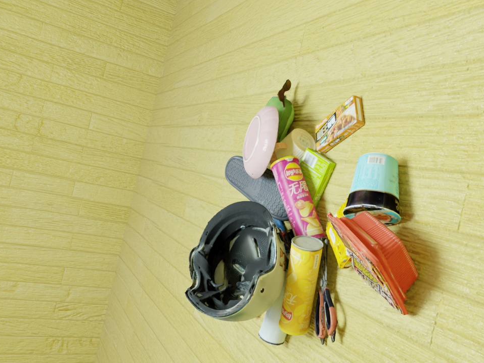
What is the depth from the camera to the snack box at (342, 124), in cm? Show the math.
Edge pixels: (316, 144), (362, 106)
Physical size across the view ≈ 14.2 cm
Apparent size = √((362 - 316)² + (144 - 106)²) = 60 px
Focal length ≈ 460 px
Distance from the camera = focal length × physical size / apparent size = 460 × 14.2 / 60 = 108.9 cm
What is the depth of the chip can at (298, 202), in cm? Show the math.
Edge pixels: (282, 157), (311, 236)
Physical size across the view ≈ 19.7 cm
Apparent size = √((311 - 282)² + (236 - 157)²) = 84 px
Distance from the camera = focal length × physical size / apparent size = 460 × 19.7 / 84 = 107.9 cm
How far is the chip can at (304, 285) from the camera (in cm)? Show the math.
Edge pixels: (308, 236), (292, 335)
Physical size across the view ≈ 22.1 cm
Apparent size = √((308 - 292)² + (335 - 236)²) = 100 px
Distance from the camera = focal length × physical size / apparent size = 460 × 22.1 / 100 = 101.7 cm
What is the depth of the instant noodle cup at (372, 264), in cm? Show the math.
Edge pixels: (329, 212), (407, 291)
Physical size across the view ≈ 19.6 cm
Apparent size = √((407 - 329)² + (291 - 212)²) = 111 px
Distance from the camera = focal length × physical size / apparent size = 460 × 19.6 / 111 = 81.2 cm
